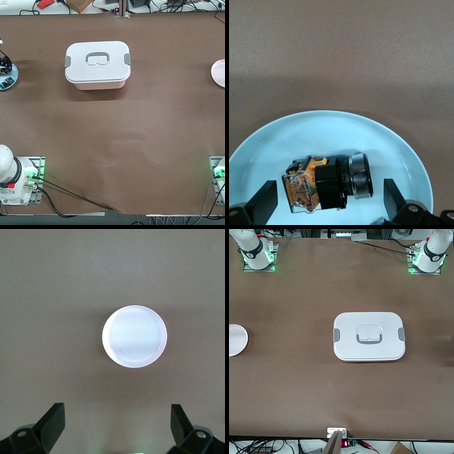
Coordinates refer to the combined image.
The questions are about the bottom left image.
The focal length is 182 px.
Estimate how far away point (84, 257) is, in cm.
47.0
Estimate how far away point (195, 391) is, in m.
0.596
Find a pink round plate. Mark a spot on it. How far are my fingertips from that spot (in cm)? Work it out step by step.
Where the fingertips would meet: at (119, 408), depth ~ 16.4 cm
Pink round plate: at (134, 336), depth ~ 53.2 cm
Forward = object depth - fingertip depth = 53.2 - 16.4 = 36.8 cm
Right of the fingertips ~ 1.9 cm
Down from the fingertips ~ -7.6 cm
Distance = sqrt(forward**2 + right**2 + down**2) = sqrt(36.8**2 + 1.9**2 + (-7.6)**2) = 37.6 cm
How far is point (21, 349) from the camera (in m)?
0.537
